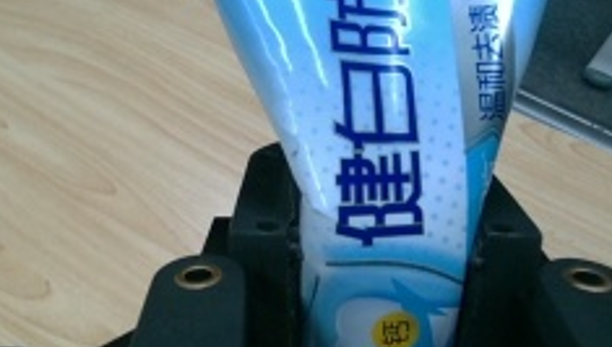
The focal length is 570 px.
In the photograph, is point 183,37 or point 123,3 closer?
point 183,37

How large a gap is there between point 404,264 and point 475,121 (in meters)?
0.022

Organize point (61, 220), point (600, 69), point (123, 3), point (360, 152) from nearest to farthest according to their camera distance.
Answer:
point (360, 152) → point (61, 220) → point (123, 3) → point (600, 69)

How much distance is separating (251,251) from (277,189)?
0.014 metres

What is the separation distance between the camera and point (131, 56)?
0.392 m

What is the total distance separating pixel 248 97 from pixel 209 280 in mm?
294

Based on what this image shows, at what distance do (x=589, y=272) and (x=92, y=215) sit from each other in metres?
0.285

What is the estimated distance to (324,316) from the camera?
0.262ft

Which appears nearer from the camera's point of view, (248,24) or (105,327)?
(248,24)

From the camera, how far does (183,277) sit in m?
0.075

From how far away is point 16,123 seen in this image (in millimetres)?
359

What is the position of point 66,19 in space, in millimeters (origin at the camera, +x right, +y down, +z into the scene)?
(-178, -114, 421)

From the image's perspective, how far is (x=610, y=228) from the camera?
0.946 ft

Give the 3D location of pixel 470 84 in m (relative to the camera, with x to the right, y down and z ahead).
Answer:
(0.023, -0.012, 0.079)

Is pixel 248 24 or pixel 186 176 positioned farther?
pixel 186 176

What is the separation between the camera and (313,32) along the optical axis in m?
0.077

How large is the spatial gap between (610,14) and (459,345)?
1.507 m

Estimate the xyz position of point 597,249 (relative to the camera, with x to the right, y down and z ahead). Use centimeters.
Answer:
(14.6, 3.8, 28.1)

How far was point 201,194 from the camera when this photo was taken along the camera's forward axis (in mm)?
318

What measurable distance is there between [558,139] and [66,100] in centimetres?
30.6

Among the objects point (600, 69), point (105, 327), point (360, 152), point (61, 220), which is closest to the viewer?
point (360, 152)

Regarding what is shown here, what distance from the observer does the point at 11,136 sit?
0.353 meters

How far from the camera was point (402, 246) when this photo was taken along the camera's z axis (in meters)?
0.078
